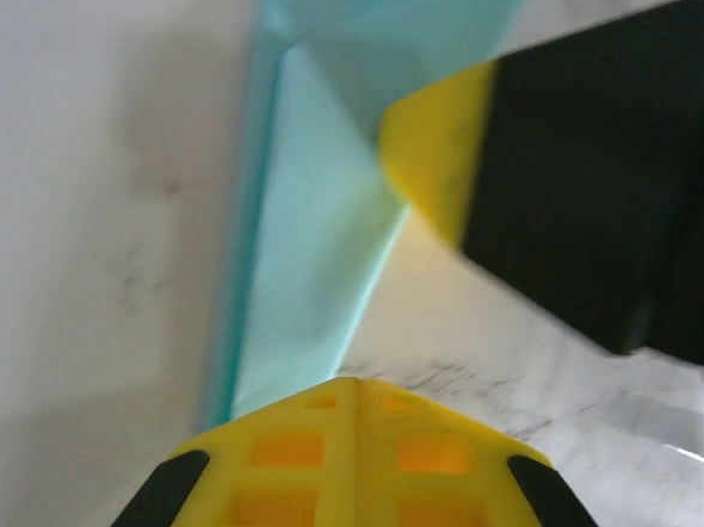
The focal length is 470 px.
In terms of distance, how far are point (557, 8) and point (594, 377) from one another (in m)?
0.144

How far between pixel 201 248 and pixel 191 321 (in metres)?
0.015

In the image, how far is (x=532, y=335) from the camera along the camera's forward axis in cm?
16.6

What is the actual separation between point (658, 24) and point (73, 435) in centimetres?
11.7

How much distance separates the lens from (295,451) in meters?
0.071

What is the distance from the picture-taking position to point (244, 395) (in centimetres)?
10.4

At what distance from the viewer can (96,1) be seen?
79 millimetres

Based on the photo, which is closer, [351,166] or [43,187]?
[43,187]

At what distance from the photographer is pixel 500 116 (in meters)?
0.079

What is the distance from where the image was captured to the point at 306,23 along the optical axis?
0.336 feet

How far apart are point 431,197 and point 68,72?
0.226 ft

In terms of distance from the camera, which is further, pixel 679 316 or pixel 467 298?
pixel 467 298

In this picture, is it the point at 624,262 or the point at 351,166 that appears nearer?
the point at 624,262

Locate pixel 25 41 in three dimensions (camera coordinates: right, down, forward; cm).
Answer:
(-5.3, -3.6, 7.5)

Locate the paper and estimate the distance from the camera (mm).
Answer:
[307,273], 110 mm

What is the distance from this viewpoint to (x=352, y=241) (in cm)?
11.6

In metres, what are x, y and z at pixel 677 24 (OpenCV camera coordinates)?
(0.046, -0.034, 0.065)

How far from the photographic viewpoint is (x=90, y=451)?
0.087m
